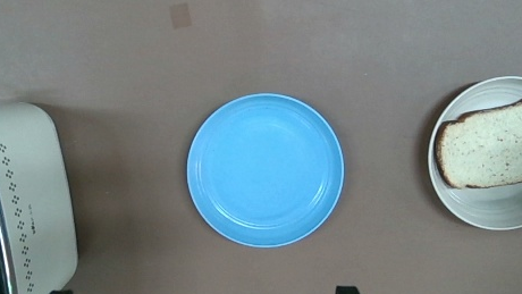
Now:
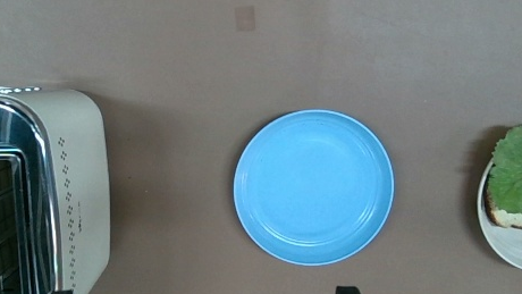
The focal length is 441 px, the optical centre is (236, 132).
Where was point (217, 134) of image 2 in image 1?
[167, 129]
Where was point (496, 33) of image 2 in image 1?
[425, 0]
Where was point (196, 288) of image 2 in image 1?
[167, 282]
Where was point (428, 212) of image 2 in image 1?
[383, 183]
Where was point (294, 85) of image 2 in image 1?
[235, 74]
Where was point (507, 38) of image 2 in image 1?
[437, 3]
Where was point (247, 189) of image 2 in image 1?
[202, 179]
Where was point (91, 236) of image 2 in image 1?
[49, 238]
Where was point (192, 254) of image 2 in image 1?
[158, 249]
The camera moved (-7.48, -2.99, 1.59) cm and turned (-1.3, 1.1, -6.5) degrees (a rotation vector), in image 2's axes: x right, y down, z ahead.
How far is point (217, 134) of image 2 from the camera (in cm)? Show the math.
Same point in image 1: (167, 129)
Lens distortion: small
Corrected for the turn = (167, 129) rotated by (1.3, -1.1, 6.5) degrees = (160, 111)
Parallax in x = 160 - 217 = -57 px
Pixels from centre = 160 - 236 = -76 px
Depth = (focal length * move right - pixels from centre * move ahead) / parallax = (441 * (-7.48) - (-76) * 1.59) / (-57) = (-3298.68 - (-120.84)) / (-57) = -3177.84 / (-57) = 55.8 cm
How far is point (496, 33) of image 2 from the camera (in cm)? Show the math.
Same point in image 1: (425, 0)
Lens distortion: small
Corrected for the turn = (425, 0) rotated by (1.3, -1.1, 6.5) degrees = (430, 12)
Parallax in x = 430 - 496 = -66 px
Pixels from centre = 430 - 236 = 194 px
Depth = (focal length * move right - pixels from centre * move ahead) / parallax = (441 * (-7.48) - 194 * 1.59) / (-66) = (-3298.68 - 308.46) / (-66) = -3607.14 / (-66) = 54.7 cm
